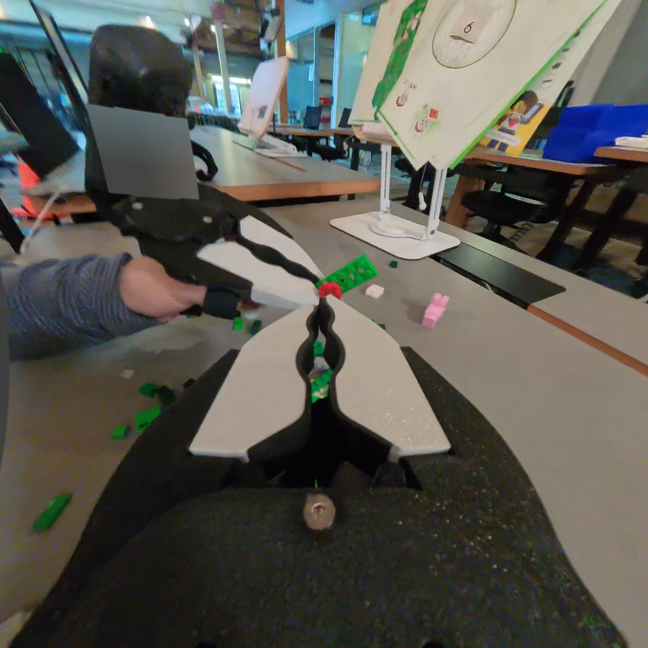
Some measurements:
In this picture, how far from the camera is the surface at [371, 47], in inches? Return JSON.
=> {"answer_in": 19.5}
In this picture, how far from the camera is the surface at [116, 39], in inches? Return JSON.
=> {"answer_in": 4.7}
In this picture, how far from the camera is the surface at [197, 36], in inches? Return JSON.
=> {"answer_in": 191.4}
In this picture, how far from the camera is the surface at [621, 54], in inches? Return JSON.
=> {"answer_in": 96.0}
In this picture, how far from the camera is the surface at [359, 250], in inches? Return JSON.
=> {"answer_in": 18.5}
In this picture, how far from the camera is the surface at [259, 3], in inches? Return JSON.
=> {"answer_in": 190.6}
